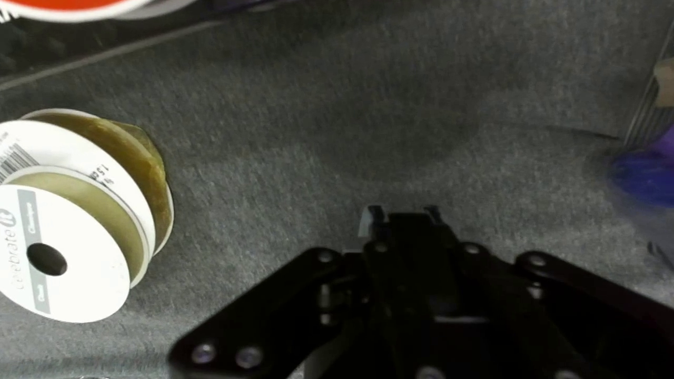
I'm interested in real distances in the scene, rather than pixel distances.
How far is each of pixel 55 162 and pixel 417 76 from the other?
0.183 m

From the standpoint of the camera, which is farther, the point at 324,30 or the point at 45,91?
the point at 45,91

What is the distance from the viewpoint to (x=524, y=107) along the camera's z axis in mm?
189

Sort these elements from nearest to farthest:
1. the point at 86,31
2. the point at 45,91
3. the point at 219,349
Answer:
the point at 219,349, the point at 86,31, the point at 45,91

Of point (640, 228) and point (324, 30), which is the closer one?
point (324, 30)

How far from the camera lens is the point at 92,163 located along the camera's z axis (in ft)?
0.624

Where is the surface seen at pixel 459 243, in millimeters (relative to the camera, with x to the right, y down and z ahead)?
(42, 18, 133)

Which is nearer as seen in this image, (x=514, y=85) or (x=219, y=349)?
(x=219, y=349)

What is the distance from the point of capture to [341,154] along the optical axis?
0.679 ft

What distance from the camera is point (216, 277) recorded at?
0.249m

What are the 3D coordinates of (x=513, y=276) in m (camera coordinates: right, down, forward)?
(0.048, 0.023, 0.105)

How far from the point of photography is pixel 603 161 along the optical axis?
197mm

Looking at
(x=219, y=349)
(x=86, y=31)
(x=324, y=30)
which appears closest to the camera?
(x=219, y=349)

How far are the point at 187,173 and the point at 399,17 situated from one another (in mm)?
139

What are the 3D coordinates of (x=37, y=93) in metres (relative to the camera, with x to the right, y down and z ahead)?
(-0.157, -0.051, 0.202)

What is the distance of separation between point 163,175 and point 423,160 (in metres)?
0.143

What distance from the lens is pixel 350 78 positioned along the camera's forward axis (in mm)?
189

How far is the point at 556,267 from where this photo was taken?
0.116m

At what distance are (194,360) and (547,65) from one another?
0.614 feet

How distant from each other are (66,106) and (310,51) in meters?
0.134

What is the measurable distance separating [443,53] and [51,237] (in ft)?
0.684

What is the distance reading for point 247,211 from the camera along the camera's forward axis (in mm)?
226

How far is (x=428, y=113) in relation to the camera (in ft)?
0.637
